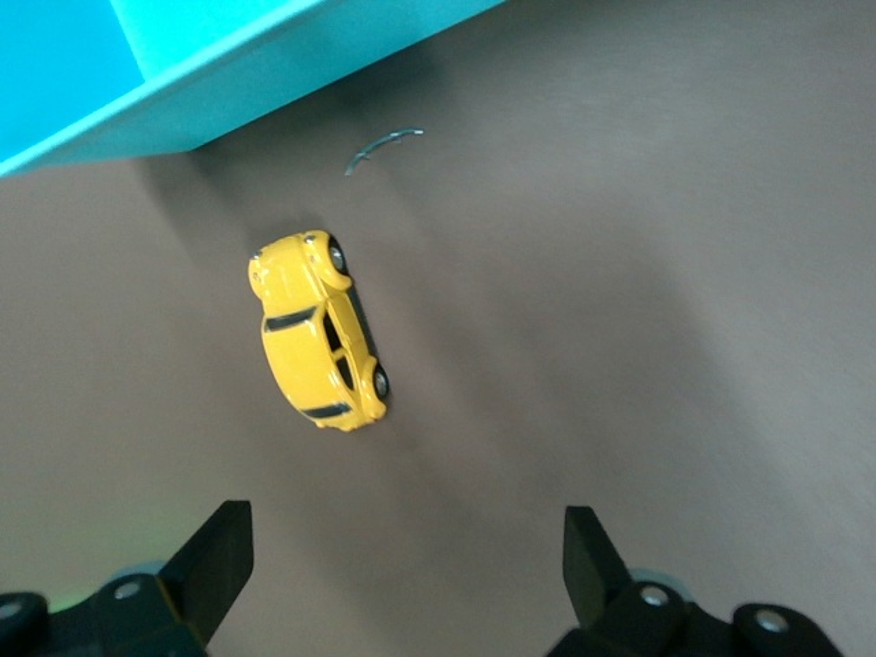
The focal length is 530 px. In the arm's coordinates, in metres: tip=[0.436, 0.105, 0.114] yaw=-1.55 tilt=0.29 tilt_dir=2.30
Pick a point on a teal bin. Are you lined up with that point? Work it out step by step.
Teal bin: pixel (107, 78)
Going straight down, the gripper lands at: (474, 390)
Offset right in the picture: about -0.160 m
Offset up in the picture: about 0.154 m
Picture right, in the arm's axes = (cos(yaw), sin(yaw)) = (cos(-1.55), sin(-1.55)) = (0.021, -1.000)
Picture up, in the arm's axes = (-sin(yaw), cos(yaw)) = (1.000, 0.021)
Move = offset right * picture right + offset up * picture up = -0.160 * (0.021, -1.000) + 0.154 * (1.000, 0.021) = (0.151, 0.163) m
Goal = tip + move = (0.436, 0.105) + (0.151, 0.163) = (0.587, 0.268) m
Distance to move = sqrt(0.151^2 + 0.163^2) = 0.222 m
Lined up (within 0.02 m)? 0.222 >= 0.02, so no
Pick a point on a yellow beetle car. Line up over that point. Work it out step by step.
Yellow beetle car: pixel (320, 352)
Going straight down, the gripper lands at: (474, 390)
Offset right in the picture: about -0.067 m
Offset up in the picture: about 0.027 m
Picture right, in the arm's axes = (cos(yaw), sin(yaw)) = (cos(-1.55), sin(-1.55)) = (0.021, -1.000)
Picture up, in the arm's axes = (-sin(yaw), cos(yaw)) = (1.000, 0.021)
Move = offset right * picture right + offset up * picture up = -0.067 * (0.021, -1.000) + 0.027 * (1.000, 0.021) = (0.026, 0.068) m
Goal = tip + move = (0.436, 0.105) + (0.026, 0.068) = (0.462, 0.173) m
Distance to move = sqrt(0.026^2 + 0.068^2) = 0.073 m
Lined up before the move (within 0.02 m)? 0.073 >= 0.02, so no
